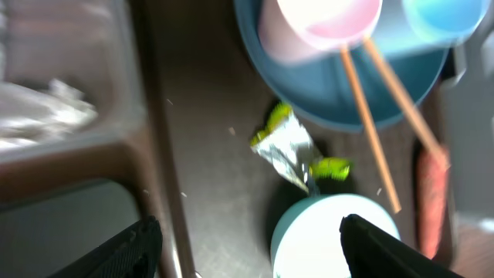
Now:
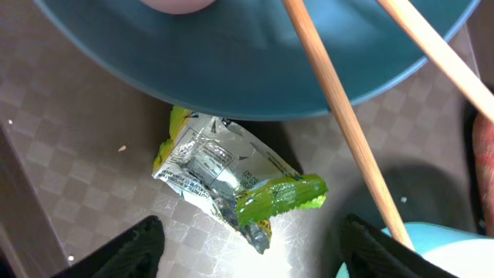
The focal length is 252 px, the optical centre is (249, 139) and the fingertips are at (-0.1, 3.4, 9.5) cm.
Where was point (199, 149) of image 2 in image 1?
[282, 136]
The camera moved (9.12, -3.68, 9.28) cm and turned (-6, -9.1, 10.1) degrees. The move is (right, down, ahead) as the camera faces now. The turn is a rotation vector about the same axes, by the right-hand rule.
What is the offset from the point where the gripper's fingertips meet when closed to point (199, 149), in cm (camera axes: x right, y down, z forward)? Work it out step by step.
Same point in image 1: (282, 136)
Lens distortion: small
Corrected for the turn = (282, 136) rotated by (6, 9.1, -10.1) degrees = (321, 99)
Shift in x = 321 - 199 = 122 px
Pixels from centre = 321 - 249 = 72 px
Depth = (focal length * move right - pixels from centre * move ahead) / shift = (252 * 9.12 - 72 * 9.28) / 122 = (2298.24 - 668.16) / 122 = 1630.08 / 122 = 13.4 cm
Right of the camera = (x - centre x) * depth / focal length = (199 - 249) * 13.4 / 252 = -2.7 cm
Down from the camera = (y - centre y) * depth / focal length = (149 - 139) * 13.4 / 252 = 0.5 cm
Offset = (right, down, depth) - fingertips = (-2.7, 0.5, 13.4) - (-0.1, 3.4, 9.5) = (-2.6, -2.9, 3.9) cm
Between the fingers? no
